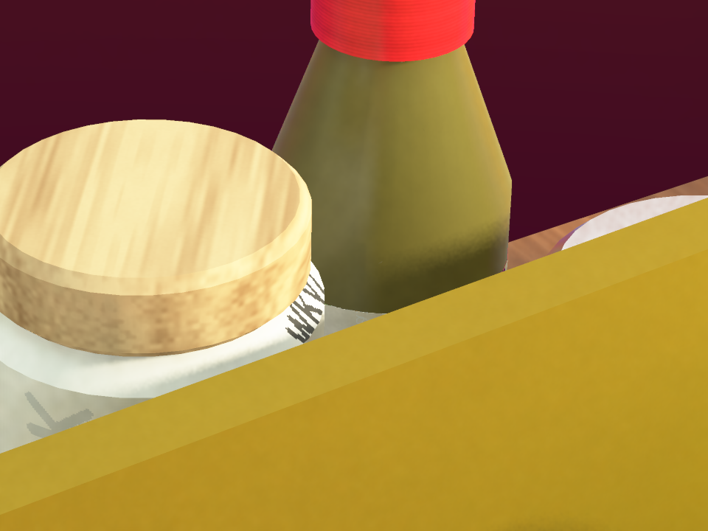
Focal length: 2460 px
Operator: Where along the depth axis is the point at (405, 456), counting from the camera? (Unit: cm)
Robot: 40.0cm
Operator: How far off is the point at (74, 22) from whoever took this picture? (Unit: cm)
Robot: 259.1cm
Operator: Please report the distance between the lens and the point at (156, 114). (Unit: cm)
Robot: 242.3cm
Operator: Could you estimate how far the point at (346, 413) is from the camera? (Unit: cm)
Robot: 38.7cm
